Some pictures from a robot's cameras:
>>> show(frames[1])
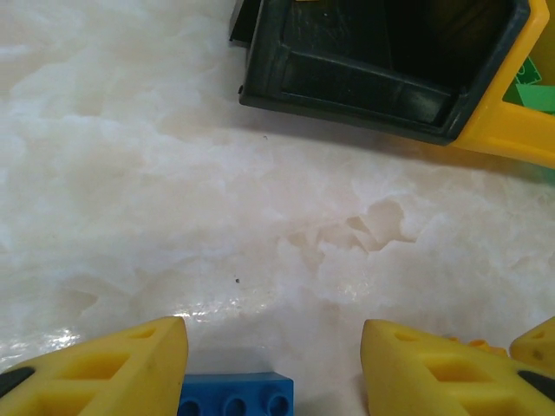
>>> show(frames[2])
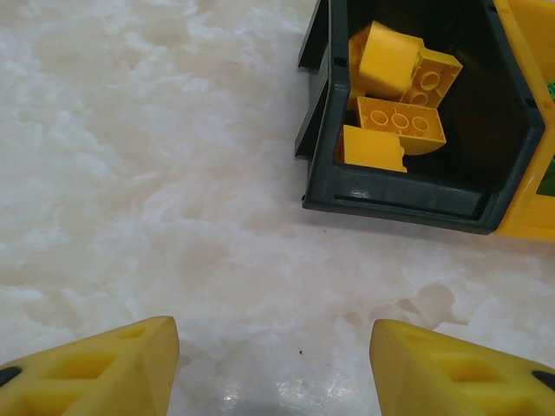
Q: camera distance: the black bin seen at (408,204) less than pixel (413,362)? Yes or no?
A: No
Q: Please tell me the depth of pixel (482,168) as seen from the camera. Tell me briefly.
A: About 20.9 cm.
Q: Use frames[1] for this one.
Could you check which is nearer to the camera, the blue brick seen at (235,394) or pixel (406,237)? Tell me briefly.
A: Going with the blue brick seen at (235,394).
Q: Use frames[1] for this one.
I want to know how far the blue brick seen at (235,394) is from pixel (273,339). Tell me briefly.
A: Around 3.6 cm, point to point.
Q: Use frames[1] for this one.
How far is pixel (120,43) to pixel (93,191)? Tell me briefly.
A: Estimated: 7.4 cm.
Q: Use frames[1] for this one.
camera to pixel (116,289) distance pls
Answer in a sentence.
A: That's 13.3 cm.
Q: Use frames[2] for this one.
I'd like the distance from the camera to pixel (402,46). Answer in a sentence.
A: Pixel (402,46) sits about 22.4 cm away.
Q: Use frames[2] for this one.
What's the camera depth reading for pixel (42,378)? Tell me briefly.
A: About 6.2 cm from the camera.
